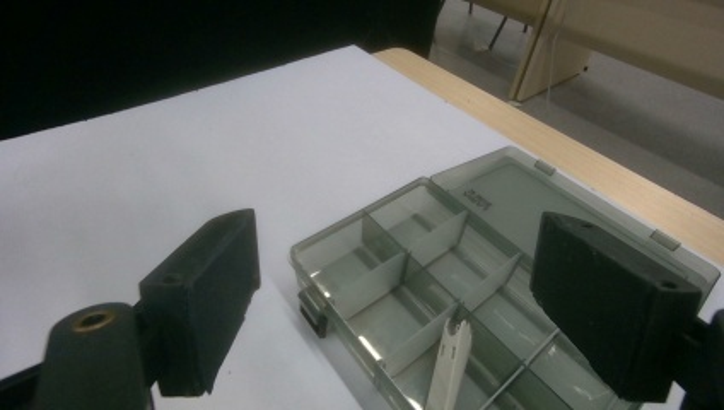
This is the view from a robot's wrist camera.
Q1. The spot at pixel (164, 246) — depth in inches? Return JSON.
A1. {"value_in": 11.7}

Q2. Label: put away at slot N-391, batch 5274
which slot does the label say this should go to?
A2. The label says it should go to slot N-391.

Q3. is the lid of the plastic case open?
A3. Yes, the lid is folded back open.

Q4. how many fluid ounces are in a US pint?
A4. There are 16 US fluid ounces in a US pint.

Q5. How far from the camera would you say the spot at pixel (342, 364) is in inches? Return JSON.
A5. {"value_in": 9.3}

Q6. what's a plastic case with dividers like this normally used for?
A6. It's normally used for sorting and storing small parts.

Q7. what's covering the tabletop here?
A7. The tabletop is covered with a white sheet that looks like paper.

